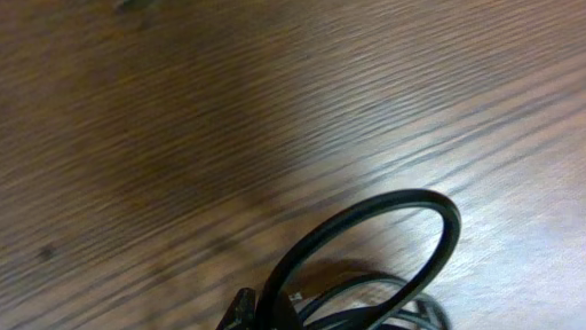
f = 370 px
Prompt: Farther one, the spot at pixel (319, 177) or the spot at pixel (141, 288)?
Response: the spot at pixel (319, 177)

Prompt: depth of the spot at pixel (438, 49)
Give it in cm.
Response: approx. 15.1 cm

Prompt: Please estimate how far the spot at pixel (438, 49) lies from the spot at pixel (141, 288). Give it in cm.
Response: approx. 13.9 cm

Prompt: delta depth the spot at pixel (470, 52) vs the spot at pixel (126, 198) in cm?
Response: approx. 5.3 cm

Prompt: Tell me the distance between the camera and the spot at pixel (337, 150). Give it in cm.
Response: approx. 13.5 cm

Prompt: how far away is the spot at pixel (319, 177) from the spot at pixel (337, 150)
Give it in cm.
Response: approx. 1.1 cm

